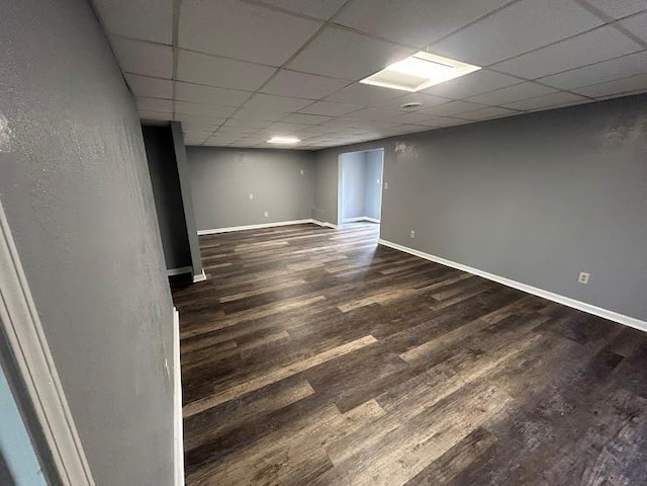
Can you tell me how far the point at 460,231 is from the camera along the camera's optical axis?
423cm

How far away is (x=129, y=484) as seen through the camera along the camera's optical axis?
665 mm

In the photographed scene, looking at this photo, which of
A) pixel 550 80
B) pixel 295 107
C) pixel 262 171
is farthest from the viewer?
pixel 262 171

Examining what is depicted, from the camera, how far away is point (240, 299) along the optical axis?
3354 mm

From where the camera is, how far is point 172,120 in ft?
11.0

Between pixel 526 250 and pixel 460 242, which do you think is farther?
pixel 460 242

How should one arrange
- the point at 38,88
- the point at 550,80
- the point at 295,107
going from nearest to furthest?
the point at 38,88 < the point at 550,80 < the point at 295,107

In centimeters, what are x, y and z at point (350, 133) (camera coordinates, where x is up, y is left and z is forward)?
(191, -47, 460)

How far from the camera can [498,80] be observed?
2.06m

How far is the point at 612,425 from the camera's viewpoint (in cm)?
167

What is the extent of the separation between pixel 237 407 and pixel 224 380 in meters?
0.30

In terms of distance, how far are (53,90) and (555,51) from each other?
2.35 metres

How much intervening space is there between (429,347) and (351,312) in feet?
2.93

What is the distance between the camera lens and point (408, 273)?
4.13 m

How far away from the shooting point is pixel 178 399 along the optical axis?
180 cm

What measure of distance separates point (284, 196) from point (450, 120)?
16.0 ft

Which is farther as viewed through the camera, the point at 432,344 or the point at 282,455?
the point at 432,344

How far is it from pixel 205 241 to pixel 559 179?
628 centimetres

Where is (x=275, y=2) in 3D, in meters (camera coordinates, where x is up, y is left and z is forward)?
(1.03, 0.21, 1.13)

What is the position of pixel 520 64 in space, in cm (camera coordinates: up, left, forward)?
(119, -131, 175)

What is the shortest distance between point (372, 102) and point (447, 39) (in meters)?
1.27

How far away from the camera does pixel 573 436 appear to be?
1.60m

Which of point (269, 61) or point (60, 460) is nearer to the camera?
point (60, 460)
